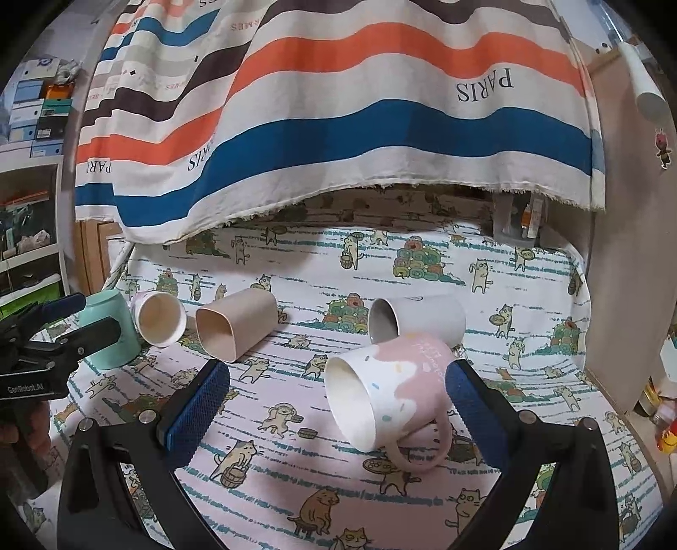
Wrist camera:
1. Using depth, how far is the point at (481, 429) from the point at (367, 430)?
The distance is about 15.2 cm.
2. how far away is the point at (274, 246) from the camera in this shot
I'd estimate 40.7 cm.
3. What's the z-distance of the pink-and-white mug from the camera? It may not be in the frame, in which case answer missing.
Its depth is about 15.8 cm.
